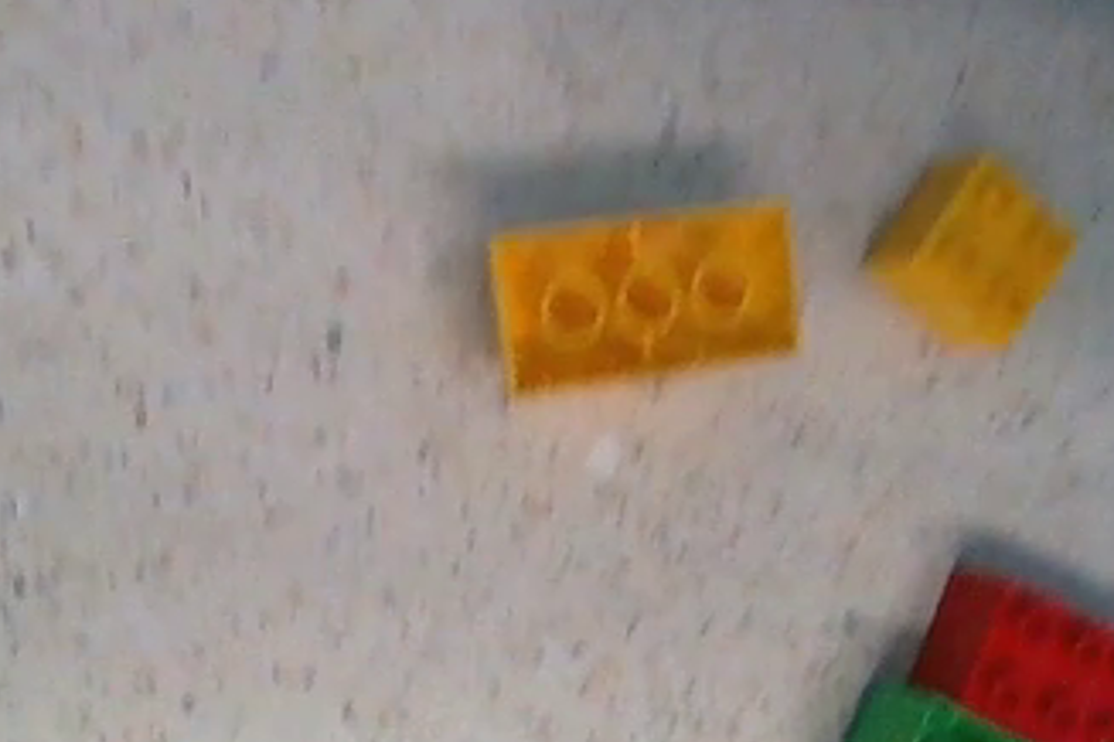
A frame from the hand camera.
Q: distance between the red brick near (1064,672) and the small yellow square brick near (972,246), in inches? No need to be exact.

4

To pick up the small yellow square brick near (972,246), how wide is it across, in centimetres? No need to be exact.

4

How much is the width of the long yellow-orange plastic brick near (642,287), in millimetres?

31

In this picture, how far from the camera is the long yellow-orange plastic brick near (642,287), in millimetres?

264

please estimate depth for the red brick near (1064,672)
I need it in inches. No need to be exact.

12

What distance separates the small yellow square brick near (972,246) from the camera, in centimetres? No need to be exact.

28

